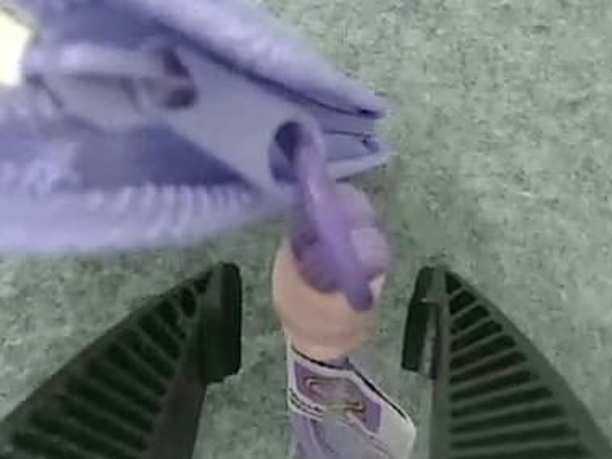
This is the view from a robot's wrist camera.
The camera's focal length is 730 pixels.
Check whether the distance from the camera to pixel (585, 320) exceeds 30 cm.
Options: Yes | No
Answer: No
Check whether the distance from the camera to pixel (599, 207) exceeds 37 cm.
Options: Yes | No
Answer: No
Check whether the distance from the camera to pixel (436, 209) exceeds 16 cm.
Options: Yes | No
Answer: Yes
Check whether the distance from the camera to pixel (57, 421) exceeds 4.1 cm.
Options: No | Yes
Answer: Yes
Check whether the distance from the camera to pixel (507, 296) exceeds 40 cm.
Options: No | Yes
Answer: No
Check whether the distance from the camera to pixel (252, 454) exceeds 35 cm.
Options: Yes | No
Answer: No
